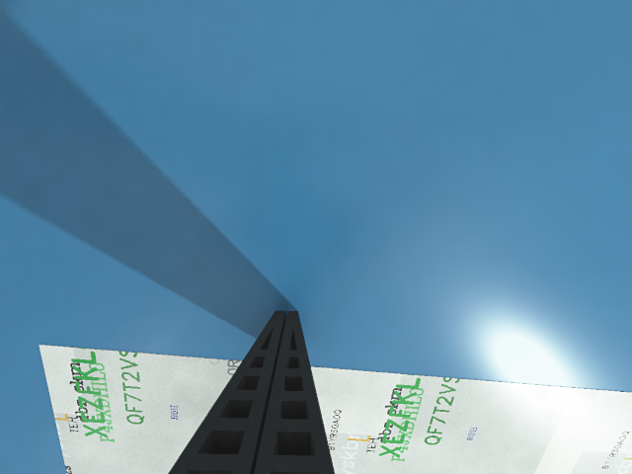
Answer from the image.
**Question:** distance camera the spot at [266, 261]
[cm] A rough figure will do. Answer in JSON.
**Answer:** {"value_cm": 10}

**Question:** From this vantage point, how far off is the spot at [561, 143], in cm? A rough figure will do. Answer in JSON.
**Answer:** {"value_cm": 9}

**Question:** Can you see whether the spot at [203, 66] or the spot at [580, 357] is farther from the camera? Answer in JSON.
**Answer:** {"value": "spot at [580, 357]"}

